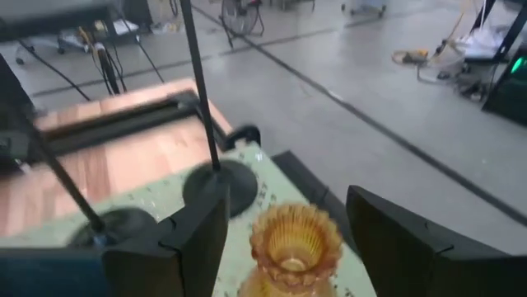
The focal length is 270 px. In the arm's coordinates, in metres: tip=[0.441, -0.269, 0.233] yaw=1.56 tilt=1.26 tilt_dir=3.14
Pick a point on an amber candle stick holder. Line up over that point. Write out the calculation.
Amber candle stick holder: pixel (294, 239)
Spot straight below the gripper: (287, 220)
Error right in the picture ≈ 0.002 m
Error up in the picture ≈ -0.007 m
Picture right, in the arm's axes = (cos(yaw), sin(yaw)) = (cos(1.56), sin(1.56)) = (0.011, 1.000)
Picture up, in the arm's axes = (-sin(yaw), cos(yaw)) = (-1.000, 0.011)
Move = error right × picture right + error up × picture up = 0.002 × (0.011, 1.000) + (-0.007) × (-1.000, 0.011) = (0.007, 0.002) m
New position = tip + move = (0.441, -0.269) + (0.007, 0.002) = (0.448, -0.267) m
Length of the move = √(0.007² + 0.002²) = 0.007 m
Lined up already (within 0.02 m)? 0.007 < 0.02, so yes
